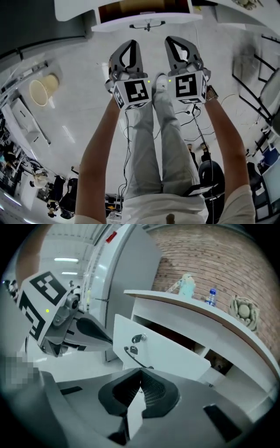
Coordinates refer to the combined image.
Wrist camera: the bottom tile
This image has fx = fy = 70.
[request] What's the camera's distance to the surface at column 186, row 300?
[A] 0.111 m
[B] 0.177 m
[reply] [A]
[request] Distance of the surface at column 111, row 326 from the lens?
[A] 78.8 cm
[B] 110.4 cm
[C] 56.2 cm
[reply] [C]
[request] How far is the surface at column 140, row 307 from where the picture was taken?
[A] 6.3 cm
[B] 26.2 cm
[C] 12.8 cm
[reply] [B]
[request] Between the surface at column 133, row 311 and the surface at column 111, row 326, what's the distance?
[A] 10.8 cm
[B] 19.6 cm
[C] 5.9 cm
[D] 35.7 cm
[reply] [D]
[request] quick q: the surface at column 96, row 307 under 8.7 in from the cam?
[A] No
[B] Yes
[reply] [A]
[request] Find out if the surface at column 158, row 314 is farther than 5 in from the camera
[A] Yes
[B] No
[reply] [A]
